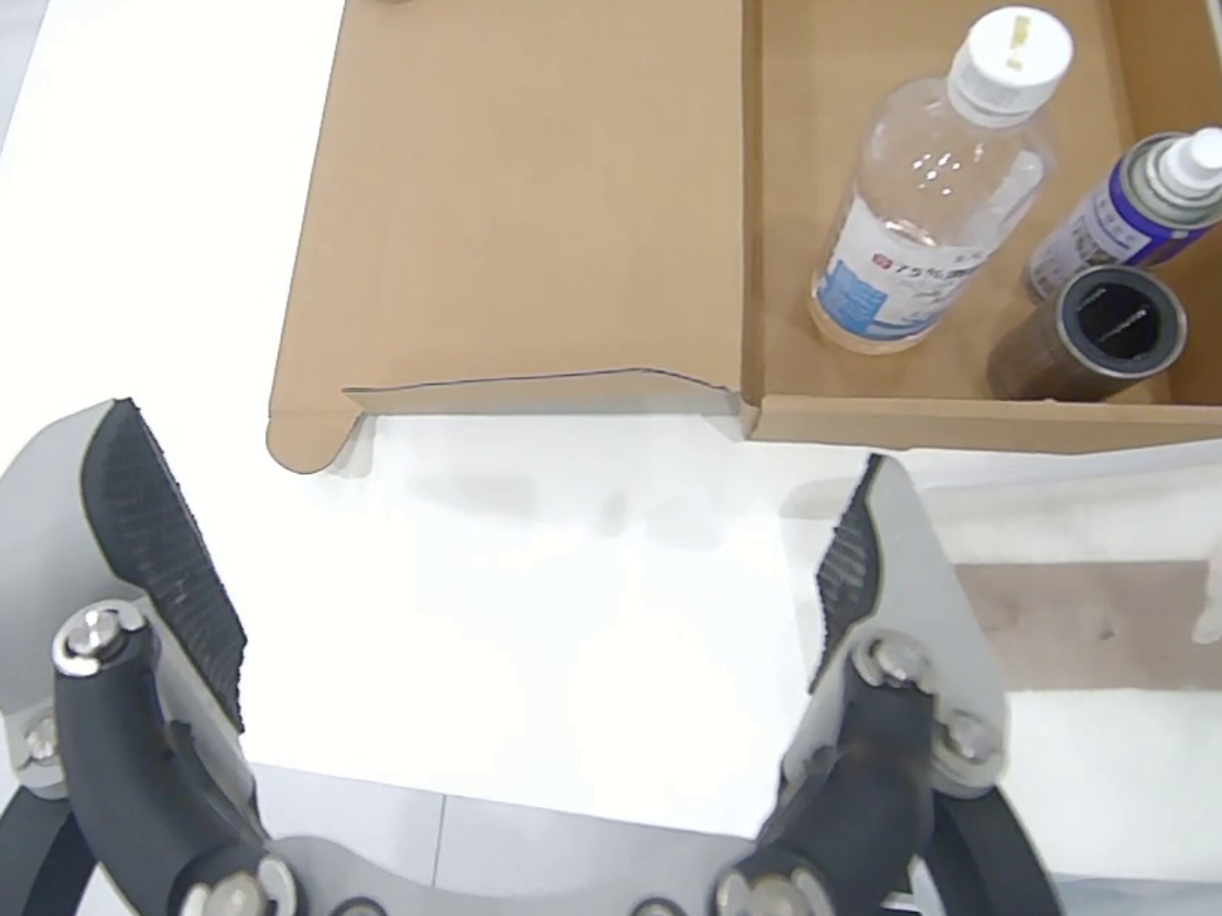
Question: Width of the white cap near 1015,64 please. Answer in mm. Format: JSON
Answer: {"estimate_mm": 29}

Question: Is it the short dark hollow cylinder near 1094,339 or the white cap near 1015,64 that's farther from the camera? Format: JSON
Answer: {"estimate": "short dark hollow cylinder"}

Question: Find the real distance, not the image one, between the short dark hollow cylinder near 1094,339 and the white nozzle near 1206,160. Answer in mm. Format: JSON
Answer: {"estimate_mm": 79}

